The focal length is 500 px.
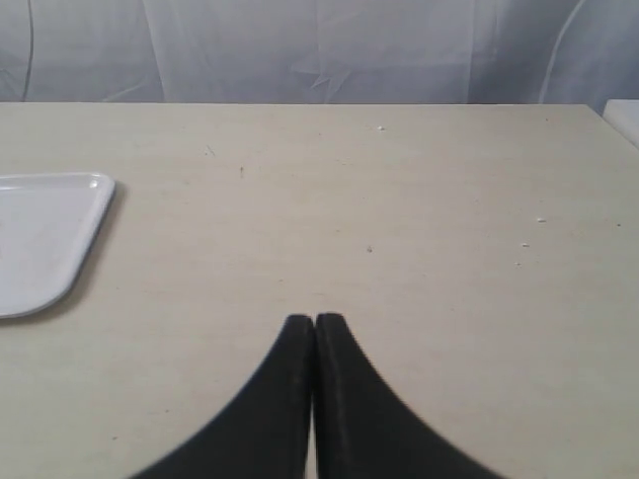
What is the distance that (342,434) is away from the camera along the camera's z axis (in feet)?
0.233

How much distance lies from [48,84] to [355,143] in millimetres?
531

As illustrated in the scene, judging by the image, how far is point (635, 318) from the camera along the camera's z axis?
1.178 feet

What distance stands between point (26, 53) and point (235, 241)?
57.3 centimetres

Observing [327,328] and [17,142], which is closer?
[327,328]

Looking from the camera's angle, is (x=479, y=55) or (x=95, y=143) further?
(x=479, y=55)

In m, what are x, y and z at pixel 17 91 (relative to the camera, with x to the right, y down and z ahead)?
(-0.483, -0.237, 0.794)

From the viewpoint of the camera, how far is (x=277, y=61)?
2.391 feet

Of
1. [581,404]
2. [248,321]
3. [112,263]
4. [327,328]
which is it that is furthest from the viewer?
[112,263]

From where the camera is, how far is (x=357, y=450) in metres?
0.067

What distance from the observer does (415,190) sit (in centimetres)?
49.1

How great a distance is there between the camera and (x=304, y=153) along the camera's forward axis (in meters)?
0.552

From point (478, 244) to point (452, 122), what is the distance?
25.0 cm

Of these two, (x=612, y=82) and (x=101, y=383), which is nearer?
(x=101, y=383)

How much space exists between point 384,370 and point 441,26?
544 millimetres

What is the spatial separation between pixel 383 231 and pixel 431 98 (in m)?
0.397

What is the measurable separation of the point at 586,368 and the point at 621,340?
4.0 cm

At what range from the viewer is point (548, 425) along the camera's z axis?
0.293m

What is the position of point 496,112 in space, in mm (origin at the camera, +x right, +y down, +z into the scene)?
(230, -164, 644)

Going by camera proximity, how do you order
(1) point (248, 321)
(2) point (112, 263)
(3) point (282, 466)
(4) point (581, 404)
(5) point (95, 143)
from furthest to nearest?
(5) point (95, 143)
(2) point (112, 263)
(1) point (248, 321)
(4) point (581, 404)
(3) point (282, 466)

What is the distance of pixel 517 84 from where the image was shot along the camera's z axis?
0.740 metres

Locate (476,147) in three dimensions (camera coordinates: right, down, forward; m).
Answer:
(0.178, -0.105, 0.566)

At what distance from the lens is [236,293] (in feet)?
1.230
